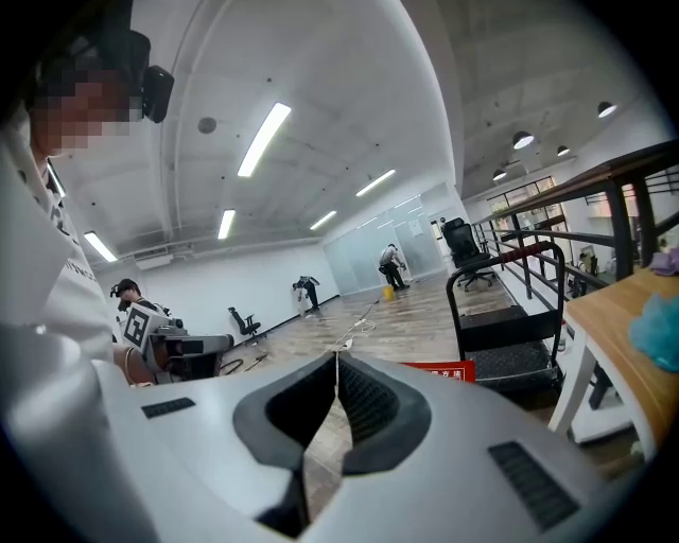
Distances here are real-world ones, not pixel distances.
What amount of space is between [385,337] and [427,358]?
0.745 m

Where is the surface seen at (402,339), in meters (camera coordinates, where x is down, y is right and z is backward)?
(0.763, 0.750, -1.720)

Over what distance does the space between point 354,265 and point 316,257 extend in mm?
1782

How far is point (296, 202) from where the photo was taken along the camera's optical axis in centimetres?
498.9

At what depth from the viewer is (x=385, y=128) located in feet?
9.608

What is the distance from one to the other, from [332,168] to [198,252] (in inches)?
168.78

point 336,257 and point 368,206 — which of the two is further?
point 336,257

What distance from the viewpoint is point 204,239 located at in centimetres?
332.8

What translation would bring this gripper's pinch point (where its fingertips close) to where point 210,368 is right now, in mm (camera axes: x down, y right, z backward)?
(90, -187, -78)

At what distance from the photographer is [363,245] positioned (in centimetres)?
579.2

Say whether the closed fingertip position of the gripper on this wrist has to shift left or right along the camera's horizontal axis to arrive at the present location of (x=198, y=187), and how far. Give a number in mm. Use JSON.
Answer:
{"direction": "left", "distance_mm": 2879}

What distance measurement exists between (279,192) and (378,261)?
3.883 metres

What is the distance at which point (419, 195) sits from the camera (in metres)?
4.330

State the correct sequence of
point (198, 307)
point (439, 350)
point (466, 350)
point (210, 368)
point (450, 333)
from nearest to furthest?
point (210, 368)
point (466, 350)
point (439, 350)
point (450, 333)
point (198, 307)

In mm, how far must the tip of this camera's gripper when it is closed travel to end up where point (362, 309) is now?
3697

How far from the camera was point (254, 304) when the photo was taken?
463.9 centimetres

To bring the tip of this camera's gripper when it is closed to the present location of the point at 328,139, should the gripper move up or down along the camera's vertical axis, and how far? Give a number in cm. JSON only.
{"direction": "up", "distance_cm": 303.2}

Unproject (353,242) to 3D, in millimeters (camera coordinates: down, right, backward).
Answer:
(-1220, 596, -6014)

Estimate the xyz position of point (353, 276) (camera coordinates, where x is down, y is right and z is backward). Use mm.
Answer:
(77, 622, -6335)

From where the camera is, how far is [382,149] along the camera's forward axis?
143.59 inches

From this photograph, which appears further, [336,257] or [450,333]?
[336,257]

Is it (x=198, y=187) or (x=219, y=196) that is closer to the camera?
(x=198, y=187)

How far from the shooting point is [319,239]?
22.110 ft

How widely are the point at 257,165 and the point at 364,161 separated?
115.05 inches

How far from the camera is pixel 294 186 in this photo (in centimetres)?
414.8

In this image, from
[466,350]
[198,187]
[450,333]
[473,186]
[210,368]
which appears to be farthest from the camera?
[473,186]

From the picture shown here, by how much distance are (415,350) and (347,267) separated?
5151mm
